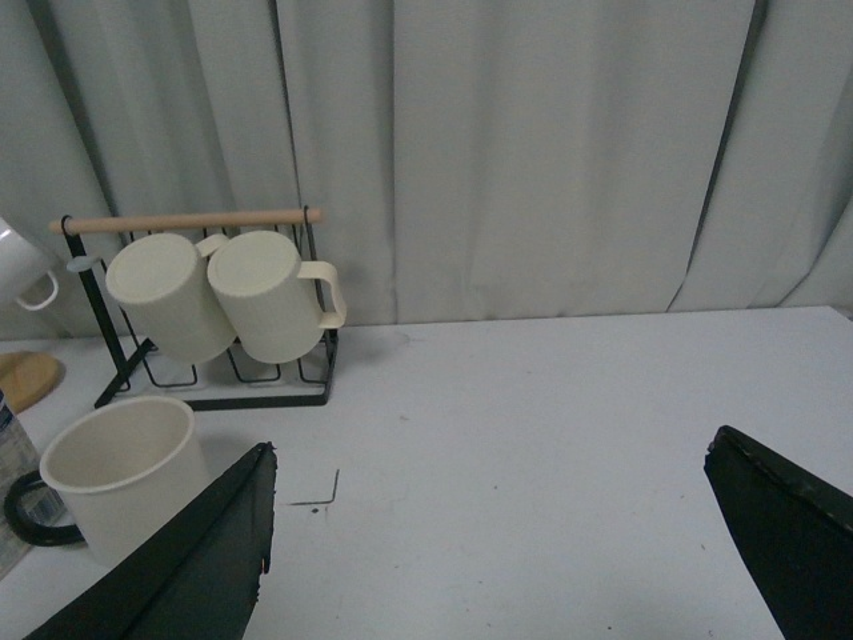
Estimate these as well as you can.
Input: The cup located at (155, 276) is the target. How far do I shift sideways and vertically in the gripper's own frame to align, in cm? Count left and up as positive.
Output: [+23.0, -11.0]
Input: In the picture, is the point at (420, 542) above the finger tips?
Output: no
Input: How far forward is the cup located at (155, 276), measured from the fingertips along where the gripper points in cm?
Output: 31.5
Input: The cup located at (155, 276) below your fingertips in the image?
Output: no
